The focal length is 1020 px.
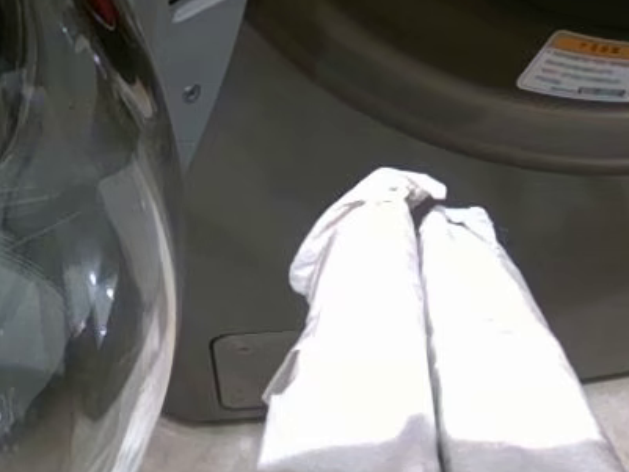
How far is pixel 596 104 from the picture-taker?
1.837 ft

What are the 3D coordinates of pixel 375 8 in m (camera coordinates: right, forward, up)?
(0.028, 0.486, 0.106)

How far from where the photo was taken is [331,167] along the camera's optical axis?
0.527 meters

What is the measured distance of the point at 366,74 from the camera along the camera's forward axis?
19.45 inches

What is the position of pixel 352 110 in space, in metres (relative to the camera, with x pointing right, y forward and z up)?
(0.017, 0.495, 0.060)

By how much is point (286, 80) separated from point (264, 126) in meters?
0.033

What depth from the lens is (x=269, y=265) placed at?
595mm

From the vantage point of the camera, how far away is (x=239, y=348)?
0.674m

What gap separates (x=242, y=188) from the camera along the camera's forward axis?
53.3cm

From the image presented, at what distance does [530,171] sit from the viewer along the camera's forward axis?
0.553m

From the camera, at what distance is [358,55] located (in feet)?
1.609

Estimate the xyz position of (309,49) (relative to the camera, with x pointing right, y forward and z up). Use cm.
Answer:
(-0.3, 46.9, 8.4)

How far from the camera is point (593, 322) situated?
712 mm
